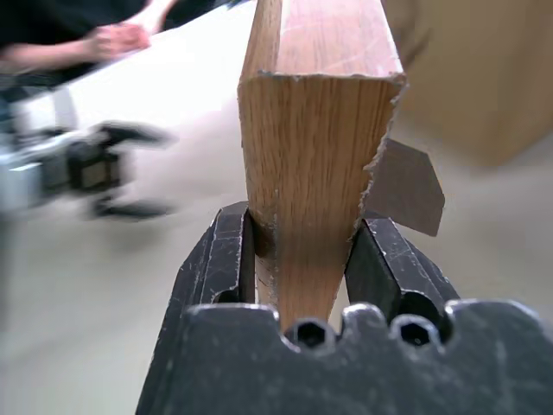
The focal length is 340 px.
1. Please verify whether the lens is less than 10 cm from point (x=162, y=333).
Yes
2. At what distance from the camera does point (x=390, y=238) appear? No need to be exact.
About 8 cm
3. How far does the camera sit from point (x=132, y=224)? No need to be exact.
About 34 cm
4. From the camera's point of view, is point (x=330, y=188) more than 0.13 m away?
No
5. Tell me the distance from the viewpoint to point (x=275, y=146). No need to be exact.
About 7 cm
